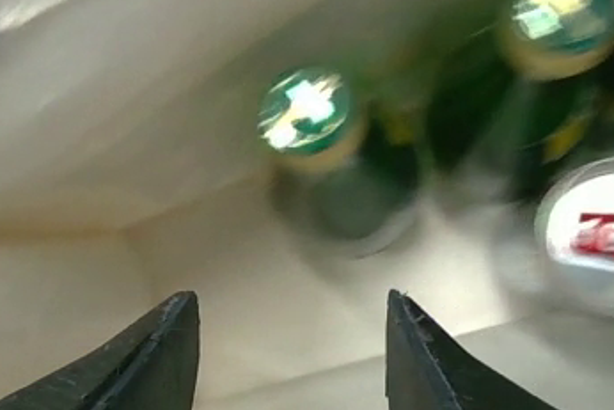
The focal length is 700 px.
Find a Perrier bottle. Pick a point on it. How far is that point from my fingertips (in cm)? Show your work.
Where the fingertips would meet: pixel (288, 308), depth ≈ 14.9 cm
Perrier bottle: pixel (510, 110), depth ≈ 23.2 cm
Forward = object depth - fingertip depth = 23.2 - 14.9 = 8.3 cm
Right of the fingertips ≈ 7.1 cm
Down from the fingertips ≈ -5.5 cm
Distance = √(forward² + right² + down²) = √(8.3² + 7.1² + (-5.5)²) = 12.2 cm
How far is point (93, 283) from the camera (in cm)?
28.6
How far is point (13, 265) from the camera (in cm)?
22.7
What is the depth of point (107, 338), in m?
0.271
